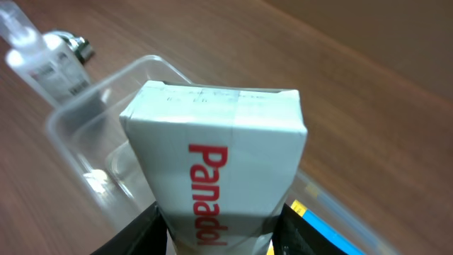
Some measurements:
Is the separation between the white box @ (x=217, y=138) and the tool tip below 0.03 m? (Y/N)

N

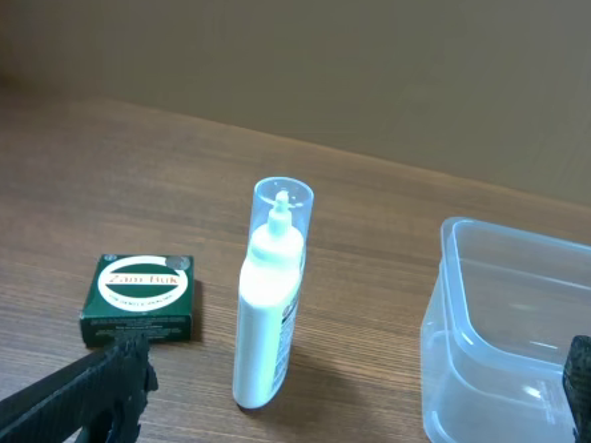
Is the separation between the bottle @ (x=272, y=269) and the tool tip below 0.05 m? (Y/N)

N

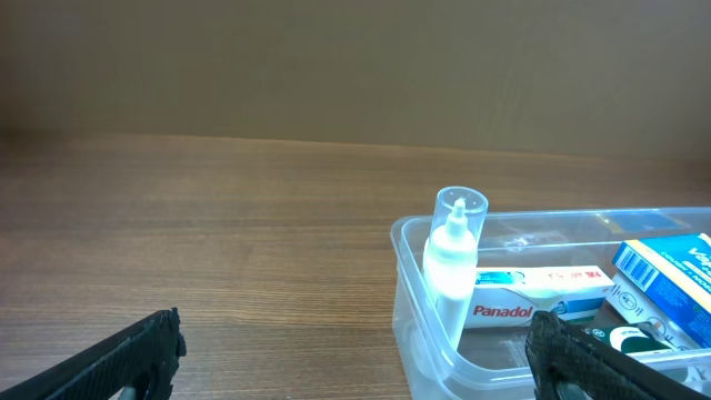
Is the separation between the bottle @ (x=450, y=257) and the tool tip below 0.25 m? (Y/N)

Y

